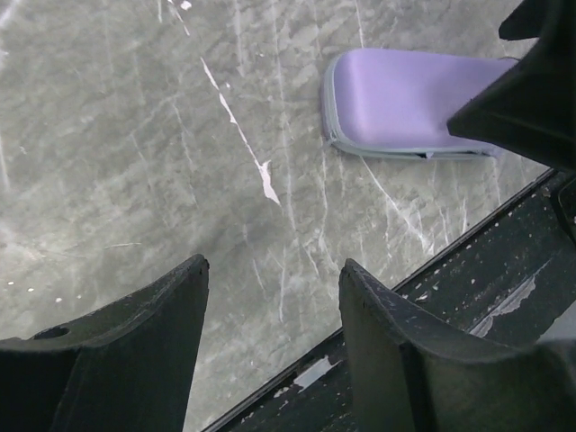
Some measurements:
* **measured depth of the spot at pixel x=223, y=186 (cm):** 27
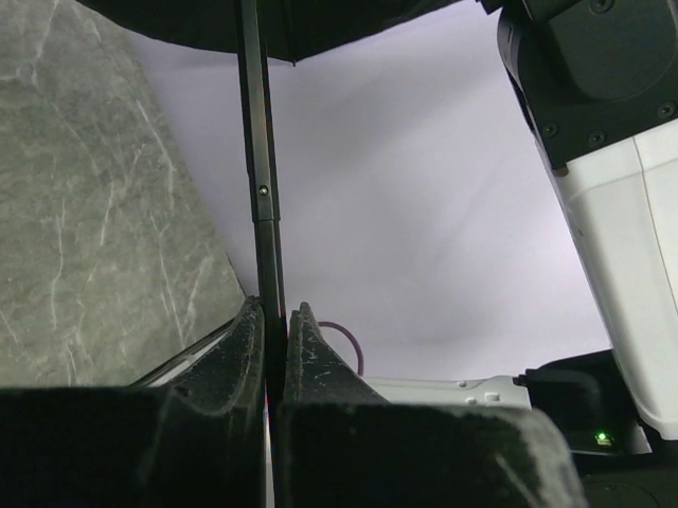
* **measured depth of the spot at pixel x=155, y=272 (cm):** 50
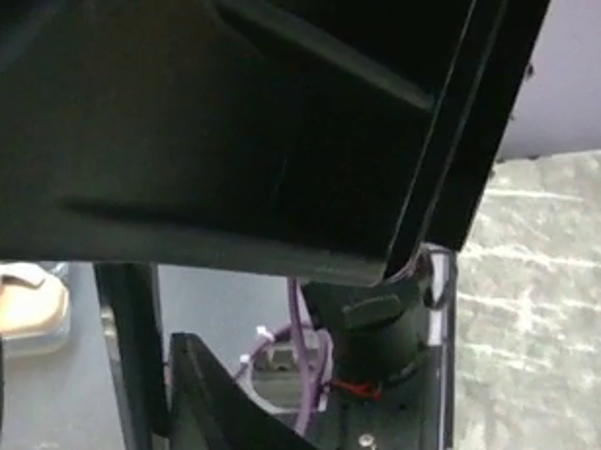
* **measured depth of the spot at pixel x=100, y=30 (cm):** 6
